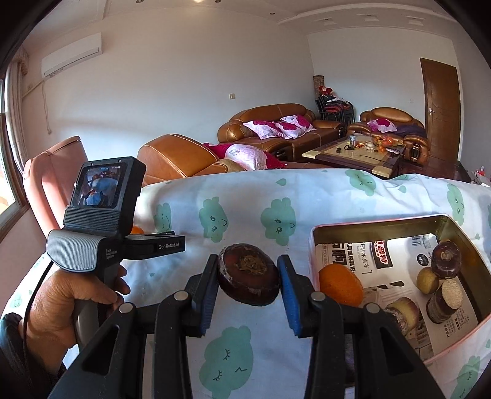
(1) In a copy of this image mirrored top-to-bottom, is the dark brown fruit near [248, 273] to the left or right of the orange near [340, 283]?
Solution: left
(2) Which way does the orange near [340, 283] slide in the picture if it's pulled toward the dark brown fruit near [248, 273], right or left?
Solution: left
